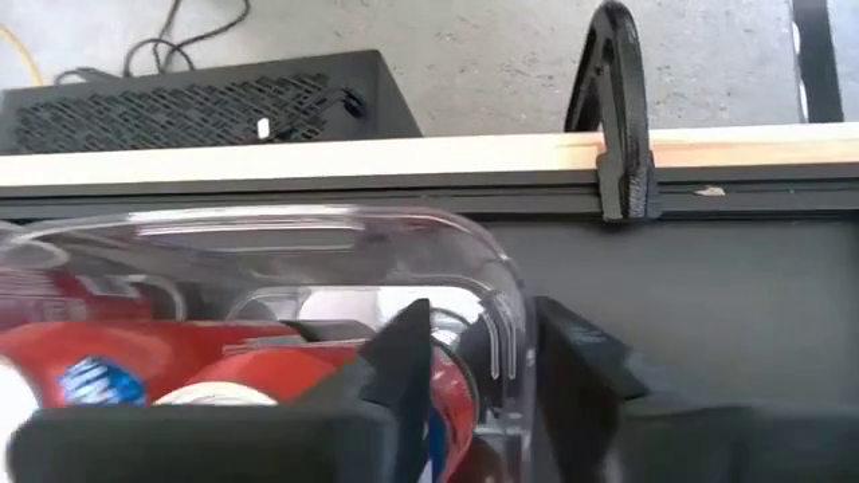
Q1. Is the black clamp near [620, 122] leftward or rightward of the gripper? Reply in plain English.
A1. I'd say right.

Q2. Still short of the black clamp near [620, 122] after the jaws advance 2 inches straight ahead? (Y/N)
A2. Y.

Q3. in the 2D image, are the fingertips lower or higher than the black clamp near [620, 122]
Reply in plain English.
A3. In the 2D image, the fingertips appear lower than the black clamp near [620, 122].

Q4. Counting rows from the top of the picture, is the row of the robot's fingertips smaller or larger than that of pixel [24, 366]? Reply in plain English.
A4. The row number is smaller for the robot's fingertips.

